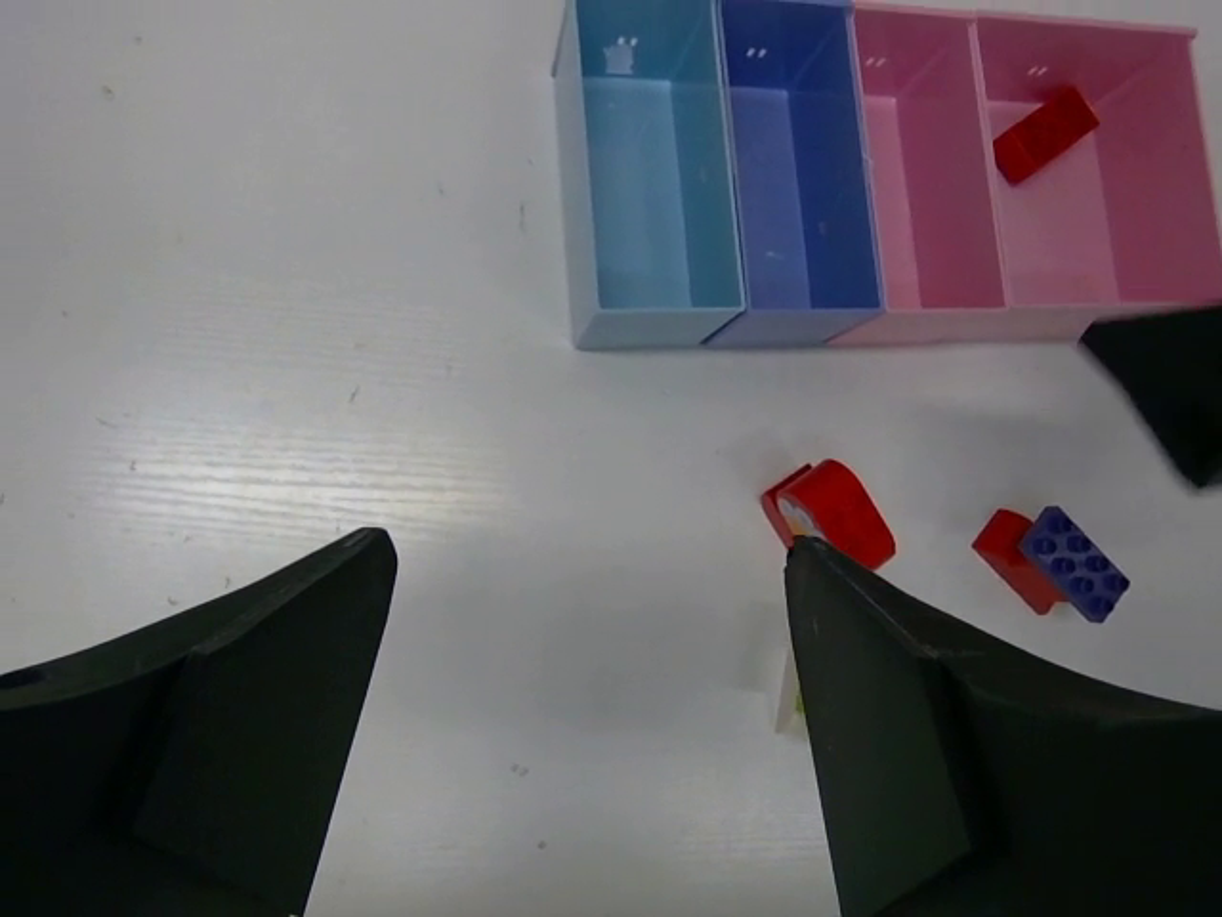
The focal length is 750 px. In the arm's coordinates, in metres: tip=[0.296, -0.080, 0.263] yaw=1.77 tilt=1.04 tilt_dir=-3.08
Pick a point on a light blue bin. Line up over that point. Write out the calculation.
Light blue bin: at (646, 186)
Spot straight below the gripper: (489, 560)
Offset right in the picture ≈ 0.081 m
Offset up in the picture ≈ 0.214 m
Picture right, in the arm's axes = (cos(yaw), sin(yaw)) = (cos(1.77), sin(1.77)) = (-0.198, 0.980)
Picture up, in the arm's axes = (-sin(yaw), cos(yaw)) = (-0.980, -0.198)
Move = offset right * picture right + offset up * picture up = 0.081 * (-0.198, 0.980) + 0.214 * (-0.980, -0.198) = (-0.226, 0.037) m
Goal = tip + move = (0.296, -0.080) + (-0.226, 0.037) = (0.070, -0.043) m
Distance to move = sqrt((-0.226)^2 + 0.037^2) = 0.229 m
Lined up to begin with (within 0.02 m)? 0.229 >= 0.02, so no
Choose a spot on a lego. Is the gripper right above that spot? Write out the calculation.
Lego: at (1054, 543)
Spot straight below the gripper: (489, 560)
Offset right in the picture ≈ 0.302 m
Offset up in the picture ≈ 0.012 m
Picture right, in the arm's axes = (cos(yaw), sin(yaw)) = (cos(1.77), sin(1.77)) = (-0.198, 0.980)
Picture up, in the arm's axes = (-sin(yaw), cos(yaw)) = (-0.980, -0.198)
Move = offset right * picture right + offset up * picture up = 0.302 * (-0.198, 0.980) + 0.012 * (-0.980, -0.198) = (-0.072, 0.294) m
Goal = tip + move = (0.296, -0.080) + (-0.072, 0.294) = (0.224, 0.214) m
Distance to move = sqrt((-0.072)^2 + 0.294^2) = 0.303 m
Lined up (within 0.02 m)? 0.303 >= 0.02, so no
